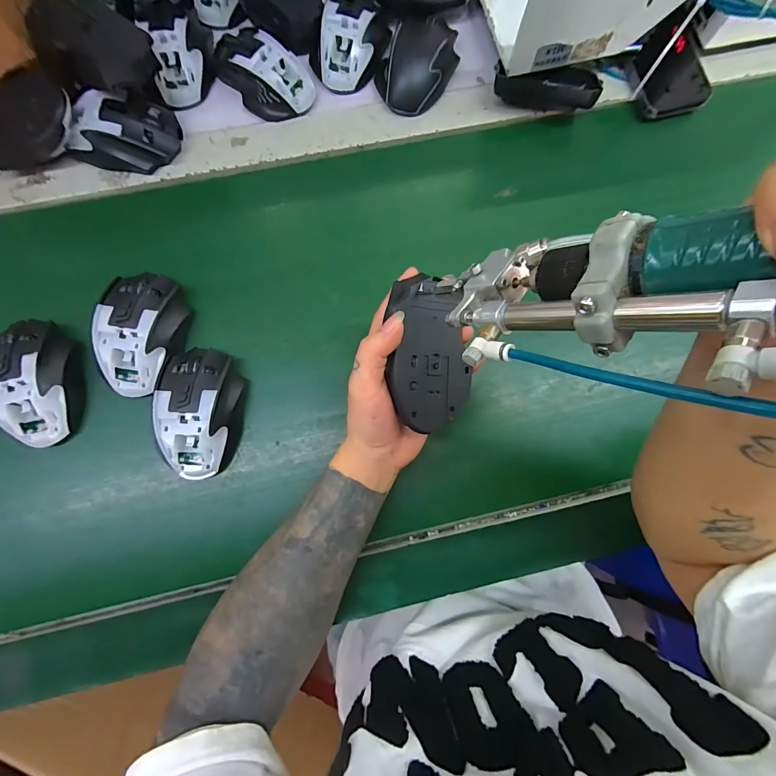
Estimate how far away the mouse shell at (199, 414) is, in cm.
34.3
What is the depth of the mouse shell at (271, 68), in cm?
39.9
